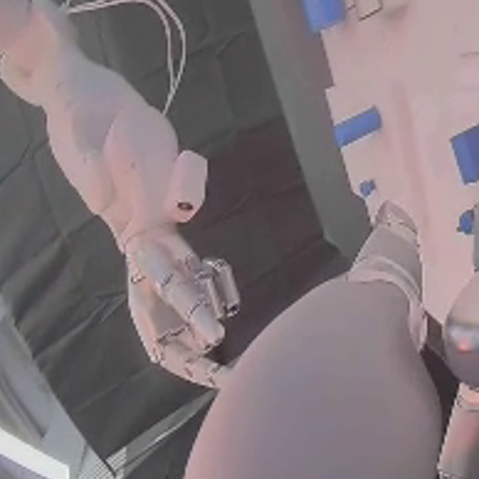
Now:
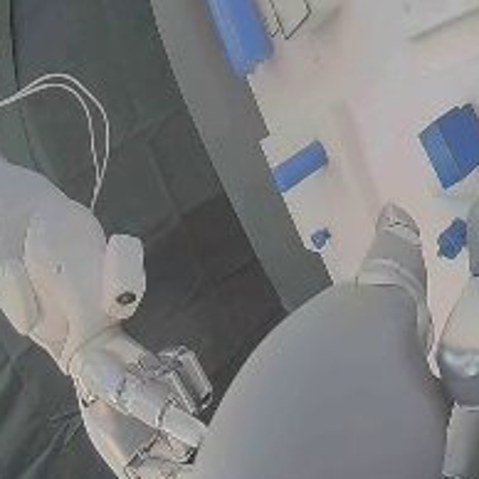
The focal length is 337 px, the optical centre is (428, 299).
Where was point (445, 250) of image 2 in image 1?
[464, 227]
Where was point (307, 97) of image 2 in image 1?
[371, 68]
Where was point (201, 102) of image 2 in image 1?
[274, 35]
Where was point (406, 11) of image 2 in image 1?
[456, 33]
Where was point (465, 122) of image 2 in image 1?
out of view
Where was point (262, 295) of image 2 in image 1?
[306, 219]
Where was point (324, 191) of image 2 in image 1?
[375, 151]
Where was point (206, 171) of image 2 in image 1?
[268, 93]
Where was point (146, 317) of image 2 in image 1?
[197, 221]
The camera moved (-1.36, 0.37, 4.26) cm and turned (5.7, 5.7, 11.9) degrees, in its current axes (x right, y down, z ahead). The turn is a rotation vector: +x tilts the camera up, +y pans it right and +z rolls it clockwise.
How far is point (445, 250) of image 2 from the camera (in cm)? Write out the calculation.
In image 1: (464, 227)
Lens distortion: too large to triangulate
Depth by eye ≈ 18.1 cm
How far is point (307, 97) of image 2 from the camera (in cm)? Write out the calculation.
In image 1: (371, 68)
Lens distortion: too large to triangulate
Depth by eye ≈ 22.0 cm
